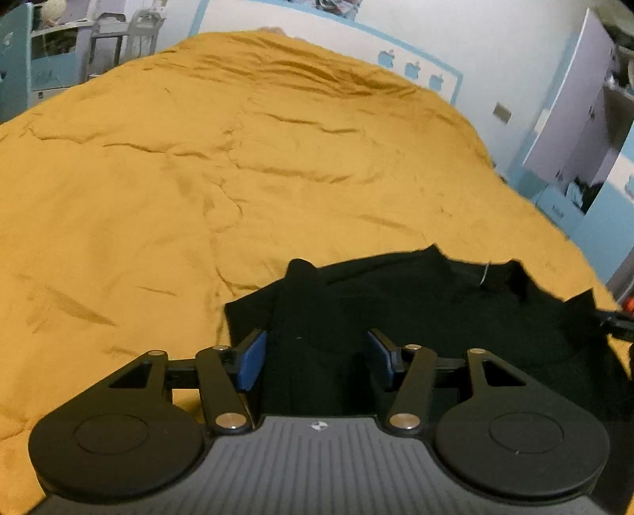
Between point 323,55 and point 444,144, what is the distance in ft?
2.414

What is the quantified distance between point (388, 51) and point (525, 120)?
1.290 meters

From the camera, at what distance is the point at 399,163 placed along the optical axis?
661mm

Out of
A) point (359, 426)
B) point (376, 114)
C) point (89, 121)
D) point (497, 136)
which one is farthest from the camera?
point (497, 136)

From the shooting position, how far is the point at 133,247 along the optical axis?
0.659 ft

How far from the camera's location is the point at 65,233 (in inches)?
7.03

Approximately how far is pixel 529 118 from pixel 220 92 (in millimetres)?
2362

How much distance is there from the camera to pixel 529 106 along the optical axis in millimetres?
1647

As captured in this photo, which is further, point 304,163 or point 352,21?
point 352,21

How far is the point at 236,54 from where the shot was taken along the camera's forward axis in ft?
3.293

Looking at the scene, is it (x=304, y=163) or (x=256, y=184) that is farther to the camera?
(x=304, y=163)

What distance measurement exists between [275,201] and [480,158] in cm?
148.4

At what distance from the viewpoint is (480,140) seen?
4.791ft

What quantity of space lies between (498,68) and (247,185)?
7.320 ft

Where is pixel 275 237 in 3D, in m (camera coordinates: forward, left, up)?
(0.278, 0.040, 0.023)

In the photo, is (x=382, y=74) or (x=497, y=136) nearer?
(x=382, y=74)

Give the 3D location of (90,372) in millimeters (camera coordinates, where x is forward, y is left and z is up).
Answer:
(124, 131, -64)

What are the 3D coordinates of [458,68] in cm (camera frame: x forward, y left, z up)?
(151.7, -96.5, 131.8)

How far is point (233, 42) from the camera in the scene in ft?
3.433

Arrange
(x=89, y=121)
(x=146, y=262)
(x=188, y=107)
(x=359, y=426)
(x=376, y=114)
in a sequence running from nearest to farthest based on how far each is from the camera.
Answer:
(x=359, y=426)
(x=146, y=262)
(x=89, y=121)
(x=188, y=107)
(x=376, y=114)

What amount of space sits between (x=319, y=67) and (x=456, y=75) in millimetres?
1072

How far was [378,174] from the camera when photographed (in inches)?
20.95

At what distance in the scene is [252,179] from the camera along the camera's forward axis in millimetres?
353
